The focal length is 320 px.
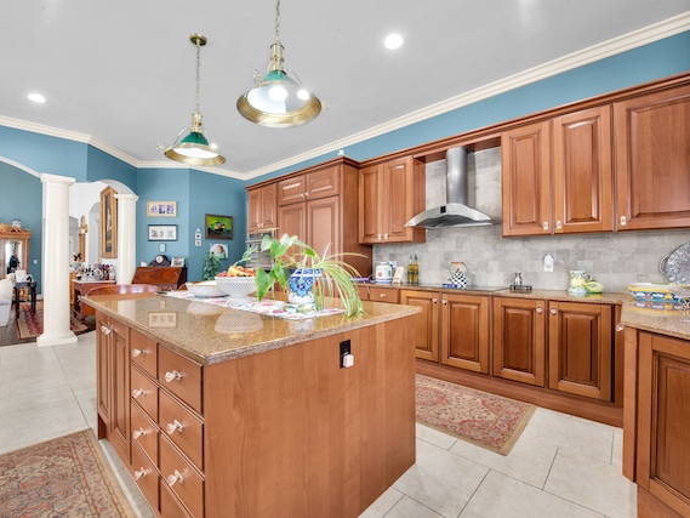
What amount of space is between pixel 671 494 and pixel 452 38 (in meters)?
2.93

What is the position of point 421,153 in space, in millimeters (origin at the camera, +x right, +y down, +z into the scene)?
(809, -1131, 3472)

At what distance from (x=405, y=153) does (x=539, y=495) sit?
3059mm

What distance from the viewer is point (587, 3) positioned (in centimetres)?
222

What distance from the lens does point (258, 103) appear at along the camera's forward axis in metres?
1.77

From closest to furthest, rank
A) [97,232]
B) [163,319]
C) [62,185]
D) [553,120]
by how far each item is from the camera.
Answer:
[163,319]
[553,120]
[62,185]
[97,232]

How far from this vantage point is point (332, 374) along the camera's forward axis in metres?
1.25

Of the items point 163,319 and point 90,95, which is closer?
point 163,319

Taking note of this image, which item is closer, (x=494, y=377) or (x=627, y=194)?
(x=627, y=194)

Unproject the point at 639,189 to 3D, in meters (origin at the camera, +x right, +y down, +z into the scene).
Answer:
(2.02, -0.48, 2.30)

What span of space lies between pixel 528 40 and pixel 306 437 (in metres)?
3.17

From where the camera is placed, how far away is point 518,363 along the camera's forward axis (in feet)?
8.56

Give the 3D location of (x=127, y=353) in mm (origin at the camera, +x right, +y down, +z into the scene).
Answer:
(-1019, 442, 1456)

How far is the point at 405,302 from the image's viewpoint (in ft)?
10.8

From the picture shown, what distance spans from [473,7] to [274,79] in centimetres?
163

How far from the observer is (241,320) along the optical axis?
1.31m

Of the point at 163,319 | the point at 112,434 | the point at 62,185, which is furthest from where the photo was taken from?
the point at 62,185

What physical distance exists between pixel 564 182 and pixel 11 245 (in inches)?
499

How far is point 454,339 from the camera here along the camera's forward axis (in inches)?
116

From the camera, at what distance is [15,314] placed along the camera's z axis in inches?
250

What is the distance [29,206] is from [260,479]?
40.1 feet

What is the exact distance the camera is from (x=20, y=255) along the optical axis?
8.74 metres

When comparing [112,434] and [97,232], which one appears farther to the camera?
[97,232]
